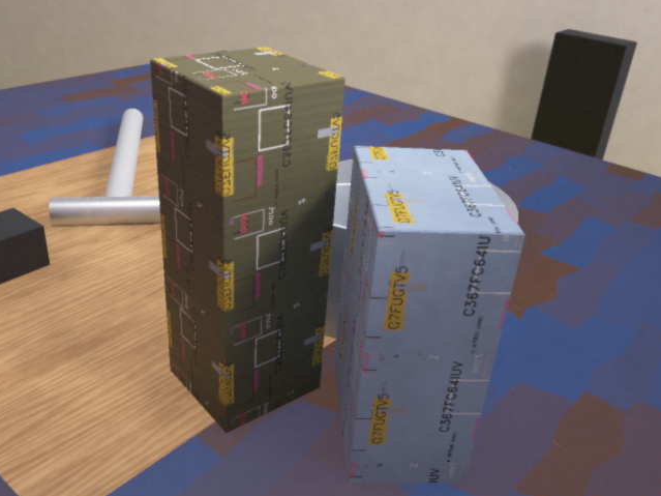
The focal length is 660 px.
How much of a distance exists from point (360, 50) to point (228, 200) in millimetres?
2606

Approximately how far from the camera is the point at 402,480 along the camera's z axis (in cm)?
36.9

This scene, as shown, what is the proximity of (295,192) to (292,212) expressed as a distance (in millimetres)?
12

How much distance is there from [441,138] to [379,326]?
61.7 cm

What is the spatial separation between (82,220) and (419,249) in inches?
15.62

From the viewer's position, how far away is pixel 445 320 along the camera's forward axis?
31.6 centimetres

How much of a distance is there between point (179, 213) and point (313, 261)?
80mm

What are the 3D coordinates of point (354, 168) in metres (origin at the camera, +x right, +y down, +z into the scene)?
(0.013, -0.045, 0.376)

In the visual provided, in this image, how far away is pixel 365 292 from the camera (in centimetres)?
32.2

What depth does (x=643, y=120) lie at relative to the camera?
260.3 centimetres

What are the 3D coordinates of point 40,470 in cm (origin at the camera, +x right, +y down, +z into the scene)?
(-15.9, 12.2, 36.0)

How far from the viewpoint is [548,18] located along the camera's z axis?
8.317 ft

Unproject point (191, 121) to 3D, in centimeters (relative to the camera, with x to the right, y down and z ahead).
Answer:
(-6.8, -6.1, 32.2)

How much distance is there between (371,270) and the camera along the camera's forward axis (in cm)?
30.5

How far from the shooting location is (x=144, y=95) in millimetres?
962

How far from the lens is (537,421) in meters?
0.42

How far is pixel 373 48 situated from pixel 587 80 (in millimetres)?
903

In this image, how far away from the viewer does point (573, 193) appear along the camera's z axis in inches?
29.78
